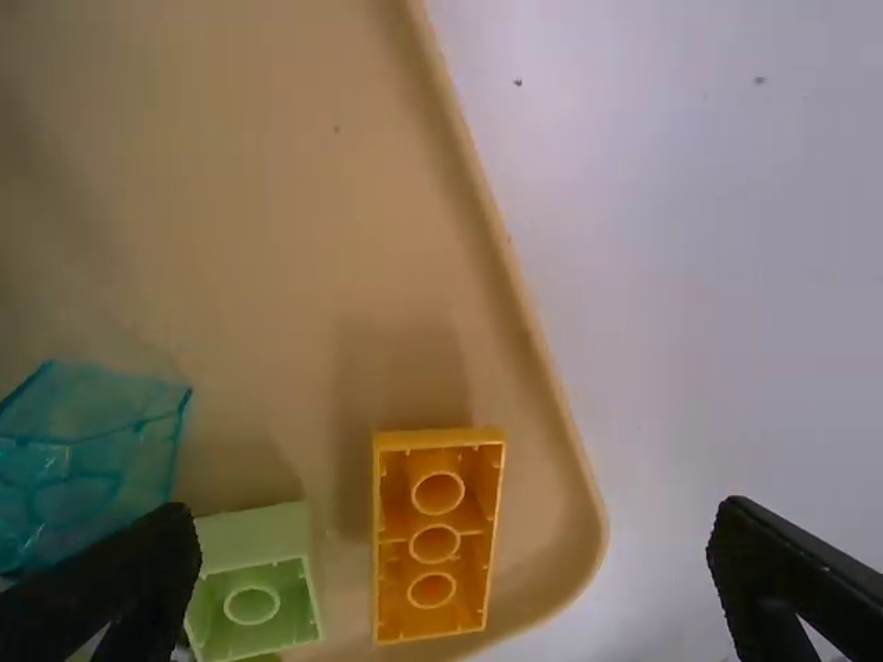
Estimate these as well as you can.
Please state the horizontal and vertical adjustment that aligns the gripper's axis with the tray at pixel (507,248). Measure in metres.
0.013 meters right; 0.034 meters up.
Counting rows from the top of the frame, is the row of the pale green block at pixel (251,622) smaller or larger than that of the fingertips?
Larger.
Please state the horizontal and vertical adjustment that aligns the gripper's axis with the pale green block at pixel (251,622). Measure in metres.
0.051 meters left; 0.050 meters down.
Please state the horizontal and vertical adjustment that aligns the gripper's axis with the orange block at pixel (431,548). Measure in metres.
0.006 meters left; 0.037 meters down.
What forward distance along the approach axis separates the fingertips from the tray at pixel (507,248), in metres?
0.059 meters.
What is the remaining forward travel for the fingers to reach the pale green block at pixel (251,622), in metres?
0.018 meters.
